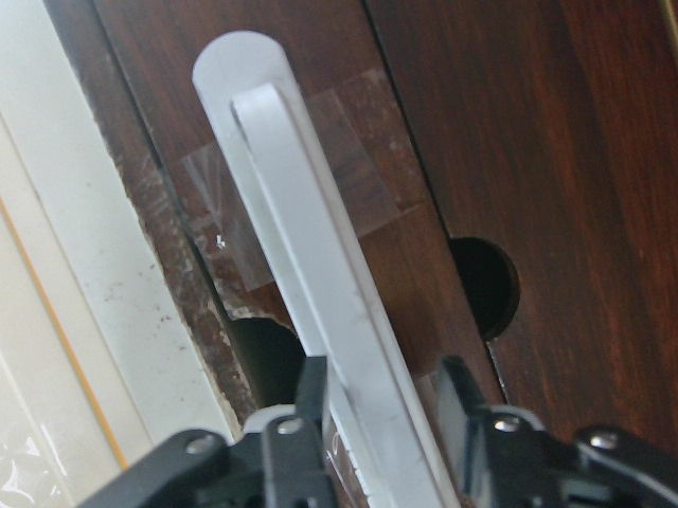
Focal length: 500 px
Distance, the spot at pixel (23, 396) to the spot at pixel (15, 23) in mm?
roughly 121 millimeters
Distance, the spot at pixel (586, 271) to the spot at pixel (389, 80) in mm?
roughly 96 millimeters
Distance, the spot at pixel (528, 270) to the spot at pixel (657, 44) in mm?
roughly 90 millimeters
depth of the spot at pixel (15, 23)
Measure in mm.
roughly 154 millimeters
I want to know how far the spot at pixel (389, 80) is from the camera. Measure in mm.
roughly 163 millimeters
